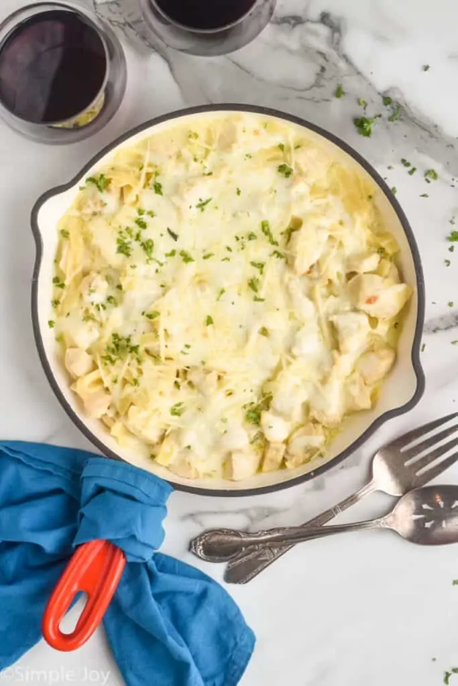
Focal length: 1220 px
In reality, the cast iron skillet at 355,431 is 26.7 centimeters wide.
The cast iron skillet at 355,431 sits 83.3 centimeters from the camera.
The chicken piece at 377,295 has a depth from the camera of 81.2 centimeters.
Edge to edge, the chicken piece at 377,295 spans 2.7 centimeters.
